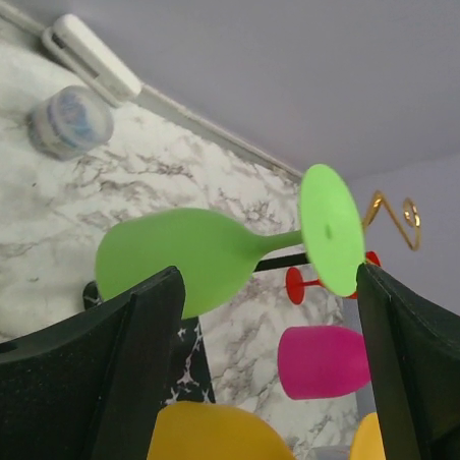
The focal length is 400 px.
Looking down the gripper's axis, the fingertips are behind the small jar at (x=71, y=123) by 22 centimetres.
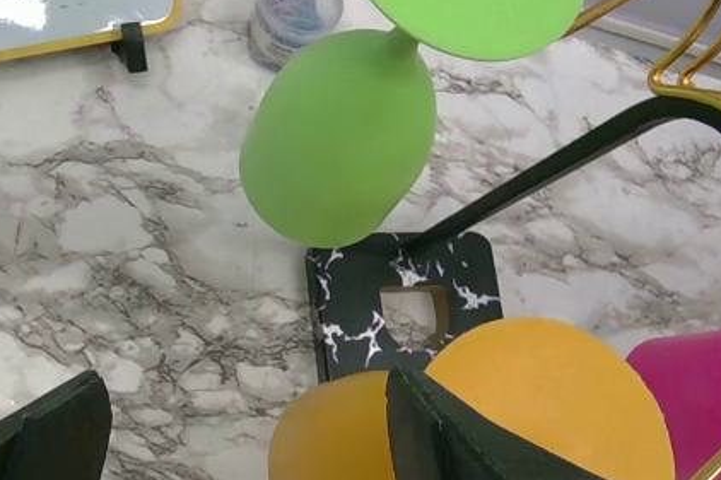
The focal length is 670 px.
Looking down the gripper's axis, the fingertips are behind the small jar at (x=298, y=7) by 37 centimetres.
